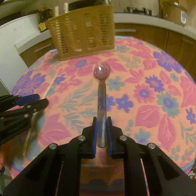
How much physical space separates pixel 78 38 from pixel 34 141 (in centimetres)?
26.7

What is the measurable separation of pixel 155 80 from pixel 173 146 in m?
0.13

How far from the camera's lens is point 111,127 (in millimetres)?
97

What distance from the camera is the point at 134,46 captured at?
26.5 cm

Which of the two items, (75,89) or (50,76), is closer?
(75,89)

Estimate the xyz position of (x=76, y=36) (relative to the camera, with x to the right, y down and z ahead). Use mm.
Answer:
(-63, -169, 210)

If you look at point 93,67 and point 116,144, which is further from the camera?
point 93,67

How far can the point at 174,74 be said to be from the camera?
0.17 meters

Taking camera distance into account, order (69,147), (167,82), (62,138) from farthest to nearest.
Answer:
(167,82) → (62,138) → (69,147)

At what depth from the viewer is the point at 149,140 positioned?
0.340 ft

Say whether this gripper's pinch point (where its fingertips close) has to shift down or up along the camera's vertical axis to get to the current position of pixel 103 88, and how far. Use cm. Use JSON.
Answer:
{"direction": "up", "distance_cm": 5.5}

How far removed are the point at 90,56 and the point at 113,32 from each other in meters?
0.10

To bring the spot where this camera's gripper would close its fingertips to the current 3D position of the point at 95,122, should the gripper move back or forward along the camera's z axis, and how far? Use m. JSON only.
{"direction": "back", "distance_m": 0.020}

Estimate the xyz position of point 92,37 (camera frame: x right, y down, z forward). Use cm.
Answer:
(-1.7, -16.8, 21.6)

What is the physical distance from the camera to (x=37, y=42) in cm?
39.6

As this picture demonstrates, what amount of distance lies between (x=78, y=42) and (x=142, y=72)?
18.9 centimetres

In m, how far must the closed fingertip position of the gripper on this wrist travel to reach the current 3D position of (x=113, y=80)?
0.09

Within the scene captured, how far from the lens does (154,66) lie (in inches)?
7.46

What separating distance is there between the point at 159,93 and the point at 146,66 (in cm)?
8.3

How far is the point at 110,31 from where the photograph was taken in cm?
20.5

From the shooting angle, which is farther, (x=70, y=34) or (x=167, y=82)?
(x=70, y=34)

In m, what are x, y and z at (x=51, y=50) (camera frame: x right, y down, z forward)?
(-0.229, -0.230, 0.366)

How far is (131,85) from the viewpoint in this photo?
165 millimetres

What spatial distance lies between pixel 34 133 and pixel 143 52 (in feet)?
1.12

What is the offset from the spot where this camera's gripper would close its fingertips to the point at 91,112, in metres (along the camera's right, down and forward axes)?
(-0.017, -0.014, 0.016)

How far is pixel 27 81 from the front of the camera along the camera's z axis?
0.24m

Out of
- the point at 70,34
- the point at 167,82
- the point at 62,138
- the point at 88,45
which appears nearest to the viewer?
the point at 62,138
